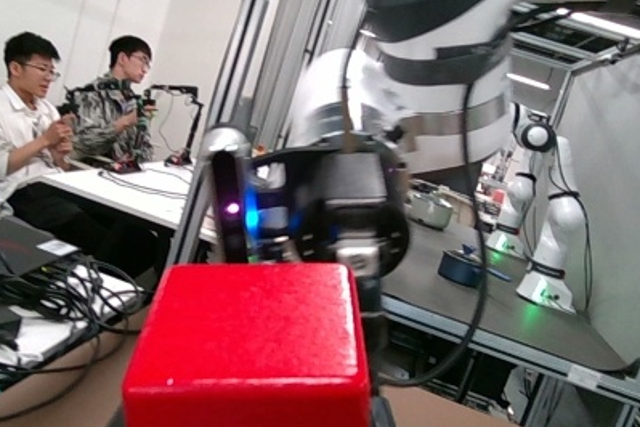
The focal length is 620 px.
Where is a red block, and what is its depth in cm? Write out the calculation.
Position in the image: (247, 394)
Edges: (125, 409), (368, 406)
Size in the image = √((368 - 125)² + (409 - 406)²) = 243 px
Real size ≈ 4.7 cm
Distance from the camera = focal length · real size / size in the image = 620 · 4.7 / 243 = 12.0 cm
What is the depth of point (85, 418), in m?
0.79
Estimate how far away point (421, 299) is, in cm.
191.5
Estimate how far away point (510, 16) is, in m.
0.41
